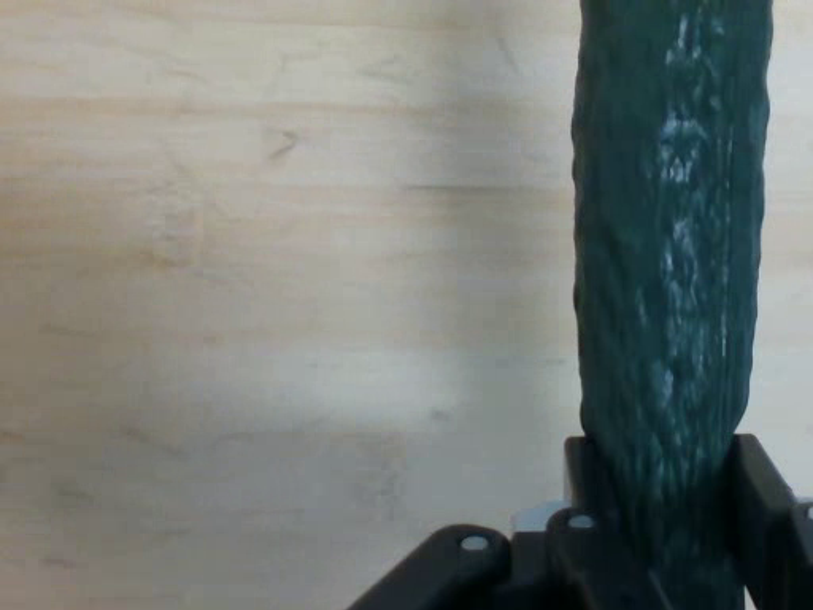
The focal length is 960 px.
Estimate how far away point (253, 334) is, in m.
0.27
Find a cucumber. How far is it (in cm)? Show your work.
Location: (675, 304)
Edge pixels: (575, 311), (754, 320)
Size in the image = sqrt((754 - 575)^2 + (320 - 311)^2) = 179 px
Physical size ≈ 3.3 cm
Distance = focal length * physical size / size in the image = 960 * 3.3 / 179 = 17.7 cm
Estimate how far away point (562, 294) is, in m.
0.28
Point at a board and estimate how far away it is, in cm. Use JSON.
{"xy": [270, 318], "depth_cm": 27.1}
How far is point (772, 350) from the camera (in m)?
0.29
